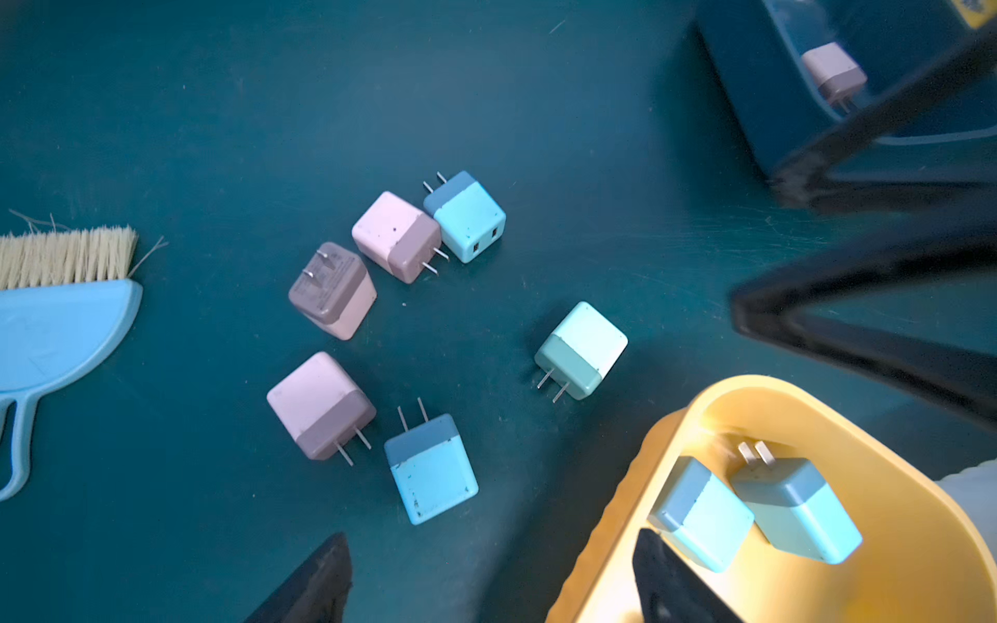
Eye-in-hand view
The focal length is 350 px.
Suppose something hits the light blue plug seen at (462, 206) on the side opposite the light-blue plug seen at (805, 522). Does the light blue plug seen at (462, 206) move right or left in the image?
right
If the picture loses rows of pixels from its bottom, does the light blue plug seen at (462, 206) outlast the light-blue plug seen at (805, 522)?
yes
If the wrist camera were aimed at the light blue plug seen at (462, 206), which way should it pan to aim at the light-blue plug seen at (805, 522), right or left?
right
